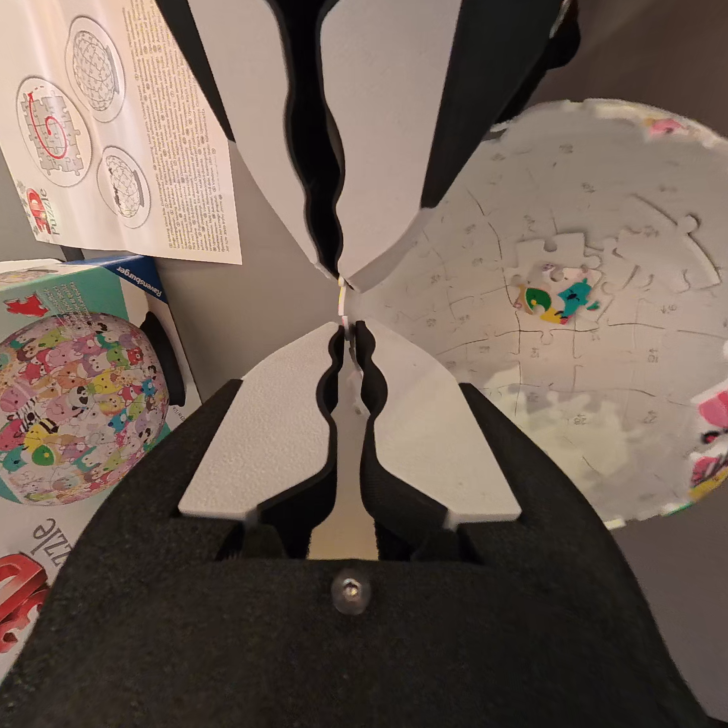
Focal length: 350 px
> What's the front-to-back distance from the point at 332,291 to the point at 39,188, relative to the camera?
The gap is 3.5 cm.
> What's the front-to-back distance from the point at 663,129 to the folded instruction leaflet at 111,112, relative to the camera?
The gap is 11.9 cm.
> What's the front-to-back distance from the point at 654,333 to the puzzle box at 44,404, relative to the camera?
The gap is 7.5 cm.
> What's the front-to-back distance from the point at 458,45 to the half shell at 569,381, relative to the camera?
The gap is 10.4 cm.
